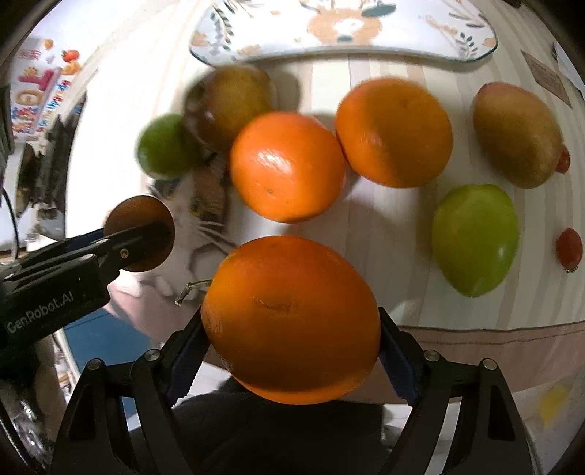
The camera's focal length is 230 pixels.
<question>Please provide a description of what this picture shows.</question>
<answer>A wide-angle view shows a black gripper at a large, glossy orange object, with several orange, green and brown fruit-like items and part of a white patterned dish on a pale surface beyond it.</answer>
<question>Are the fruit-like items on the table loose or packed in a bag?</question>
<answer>They are lying loose on the surface.</answer>
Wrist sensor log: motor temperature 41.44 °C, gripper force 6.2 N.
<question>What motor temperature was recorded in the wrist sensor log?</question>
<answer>41.44 °C</answer>
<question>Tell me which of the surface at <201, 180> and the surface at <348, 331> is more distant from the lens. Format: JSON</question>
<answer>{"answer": "surface at <201, 180>"}</answer>
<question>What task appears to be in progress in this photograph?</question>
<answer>The gripper appears to be picking up or placing a round orange item.</answer>
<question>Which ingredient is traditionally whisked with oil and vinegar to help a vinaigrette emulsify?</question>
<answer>Mustard</answer>
